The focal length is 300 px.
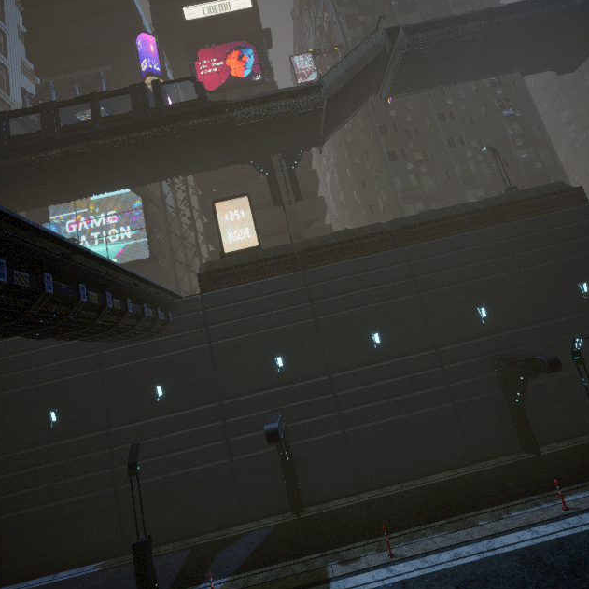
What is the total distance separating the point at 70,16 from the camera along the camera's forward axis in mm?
34061

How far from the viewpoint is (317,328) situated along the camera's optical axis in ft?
55.4

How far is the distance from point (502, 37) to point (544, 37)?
402 centimetres

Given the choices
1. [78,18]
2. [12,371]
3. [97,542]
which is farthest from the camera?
[78,18]

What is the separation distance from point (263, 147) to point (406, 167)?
48.5 feet

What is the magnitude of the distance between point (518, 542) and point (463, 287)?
11.3 m

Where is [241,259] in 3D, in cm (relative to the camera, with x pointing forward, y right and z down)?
(1792, -319, -207)

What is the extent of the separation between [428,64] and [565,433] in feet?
85.9

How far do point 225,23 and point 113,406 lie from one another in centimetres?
4122

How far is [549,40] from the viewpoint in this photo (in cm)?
2347

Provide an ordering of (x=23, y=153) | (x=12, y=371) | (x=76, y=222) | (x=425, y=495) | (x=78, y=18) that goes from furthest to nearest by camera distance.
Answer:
(x=78, y=18) → (x=76, y=222) → (x=23, y=153) → (x=12, y=371) → (x=425, y=495)

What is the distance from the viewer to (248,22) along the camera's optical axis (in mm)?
34688

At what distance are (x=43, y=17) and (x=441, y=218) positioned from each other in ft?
159

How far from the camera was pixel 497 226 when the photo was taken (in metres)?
17.5

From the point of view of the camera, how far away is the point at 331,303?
16711mm

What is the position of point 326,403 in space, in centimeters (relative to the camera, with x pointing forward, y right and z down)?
(1572, 167, 576)

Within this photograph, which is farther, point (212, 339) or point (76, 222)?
point (76, 222)

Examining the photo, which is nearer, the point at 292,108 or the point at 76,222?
the point at 292,108

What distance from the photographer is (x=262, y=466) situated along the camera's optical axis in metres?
15.2

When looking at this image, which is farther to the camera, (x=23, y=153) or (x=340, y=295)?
(x=23, y=153)

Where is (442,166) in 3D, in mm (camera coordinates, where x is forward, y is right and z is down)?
(30055, 14864, -12807)

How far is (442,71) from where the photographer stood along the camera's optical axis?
2391 cm

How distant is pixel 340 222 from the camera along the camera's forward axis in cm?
4568
